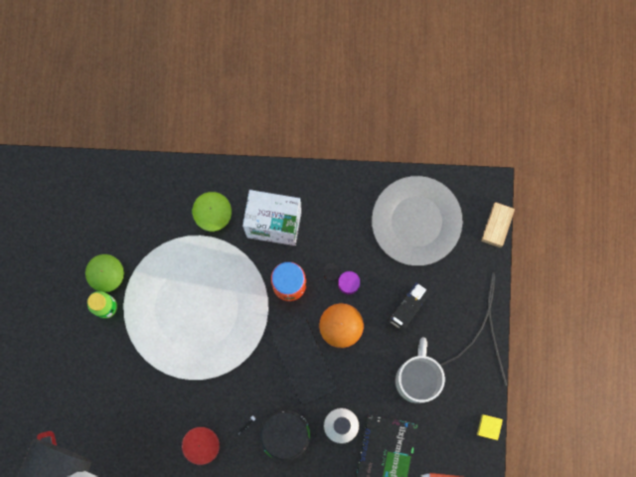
the depth at the mug located at (420,377)? [feet] 8.8 feet
What distance is the jar located at (288,281) from the camera at? [feet] 8.4 feet
Guess how far the plate located at (416,221) is from the lens. [feet] 8.9 feet
Please compare the point at (89,281) and the point at (406,88) and say which is nearer to the camera. the point at (89,281)
